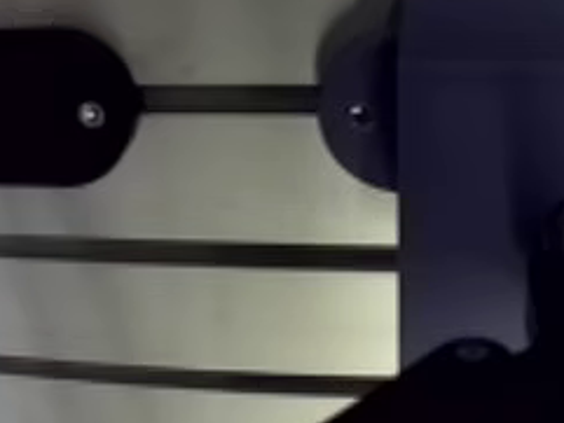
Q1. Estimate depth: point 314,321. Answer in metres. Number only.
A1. 0.278

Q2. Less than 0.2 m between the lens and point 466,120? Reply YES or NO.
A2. YES

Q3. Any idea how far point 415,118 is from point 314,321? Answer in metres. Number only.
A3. 0.126

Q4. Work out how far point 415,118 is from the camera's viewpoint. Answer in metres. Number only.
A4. 0.164

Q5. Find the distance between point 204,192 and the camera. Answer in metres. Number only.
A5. 0.260

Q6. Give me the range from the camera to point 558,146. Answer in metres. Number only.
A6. 0.162

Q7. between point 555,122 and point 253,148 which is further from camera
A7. point 253,148

